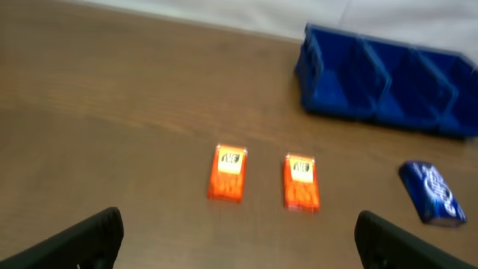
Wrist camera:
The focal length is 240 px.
Operator: How far from the camera would you say the blue mint pack at <438, 208> is?
Robot: 10.5 inches
Operator: Along the direction of approach, how far does the orange box at <226, 182> lie ahead of the tips?
Robot: 5.6 inches
Operator: Would you say the orange box at <226, 182> is left or right of the gripper?
Robot: Left
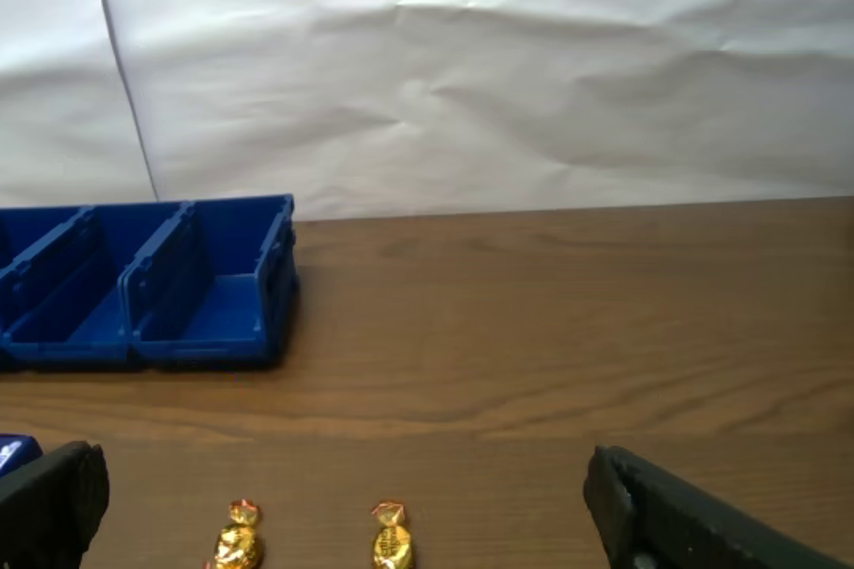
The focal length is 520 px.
Operator: How far from the camera would you say the gold-wrapped candy at <391, 547> is?
Robot: 9.7 inches
Operator: Would you say the gold-wrapped candy at <391, 547> is left or right of the gripper?
Robot: Right
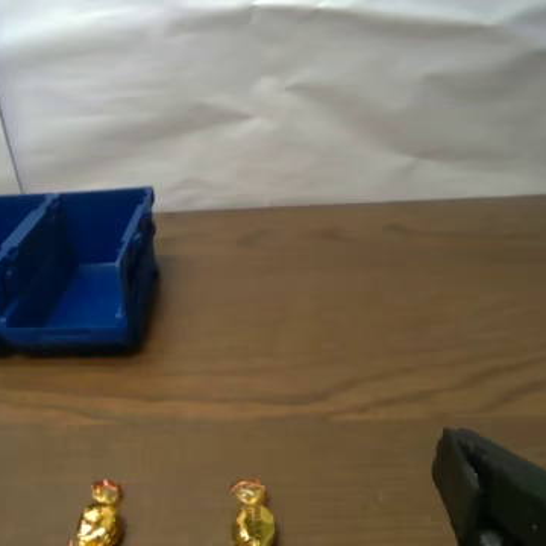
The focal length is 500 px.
Operator: How far from the camera would you say the gold-wrapped candy at <254, 525> is?
Robot: 9.9 inches
Operator: Would you say the gold-wrapped candy at <254, 525> is left or right of the gripper?
Robot: Right
